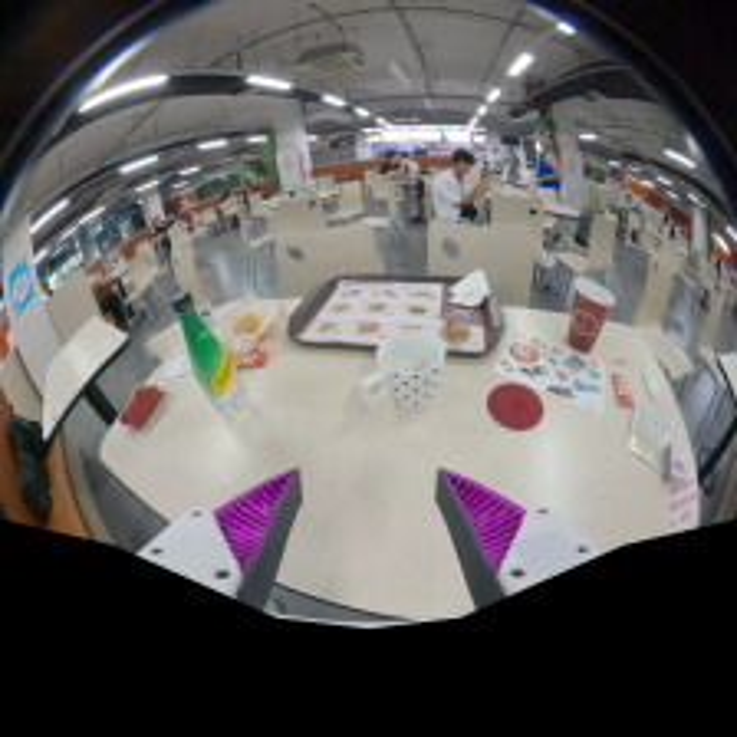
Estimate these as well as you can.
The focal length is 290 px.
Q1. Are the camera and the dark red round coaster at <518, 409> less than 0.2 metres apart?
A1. No.

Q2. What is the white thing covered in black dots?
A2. A mug

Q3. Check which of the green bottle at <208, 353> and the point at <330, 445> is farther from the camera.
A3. The point at <330, 445>, by depth.

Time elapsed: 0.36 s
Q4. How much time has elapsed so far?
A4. 0.36 s

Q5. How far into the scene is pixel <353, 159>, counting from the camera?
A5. The camera is 5.78 metres from pixel <353, 159>.

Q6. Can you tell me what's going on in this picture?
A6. A gripper with two purple-ribbed fingers faces a cafeteria table holding a tray, a mug, a bottle and other items, with people seated in the background.

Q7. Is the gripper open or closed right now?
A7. The gripper is open, with a gap between its two fingers.

